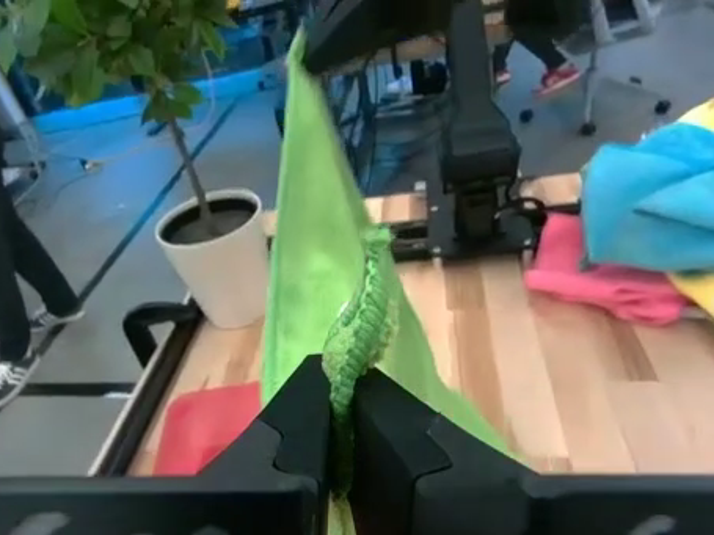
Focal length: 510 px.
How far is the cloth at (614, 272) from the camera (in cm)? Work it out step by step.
Physical span ≈ 14.8 cm
Edges: (539, 248), (680, 293)
Span in pixels = √((680 - 539)² + (293 - 248)²) = 148 px
Distance = focal length × physical span / span in pixels = 510 × 14.8 / 148 = 51.0 cm
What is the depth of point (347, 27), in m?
0.247
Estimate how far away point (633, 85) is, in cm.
296.4
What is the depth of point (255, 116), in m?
4.010
